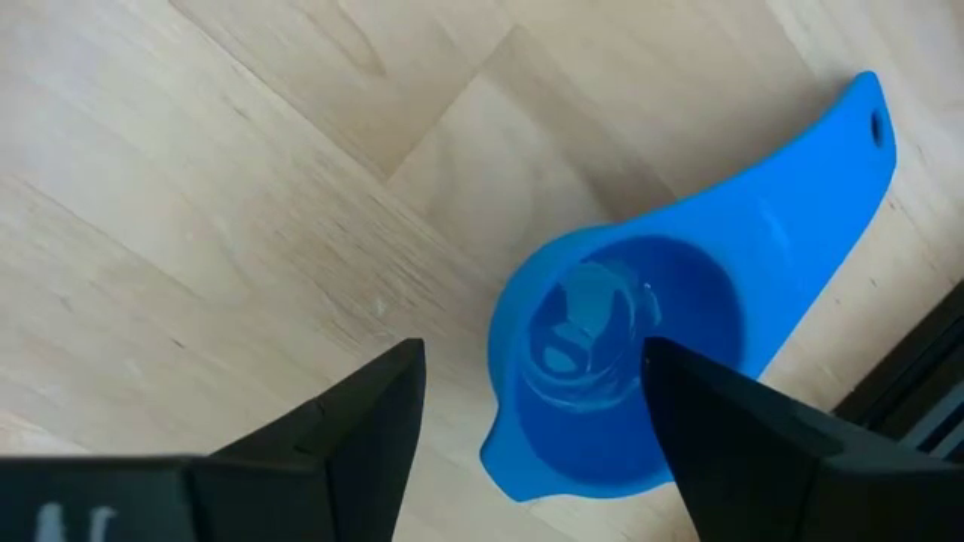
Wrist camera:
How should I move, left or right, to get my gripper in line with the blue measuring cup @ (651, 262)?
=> Right.
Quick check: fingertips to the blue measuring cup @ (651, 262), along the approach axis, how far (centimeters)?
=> Approx. 2.3cm.
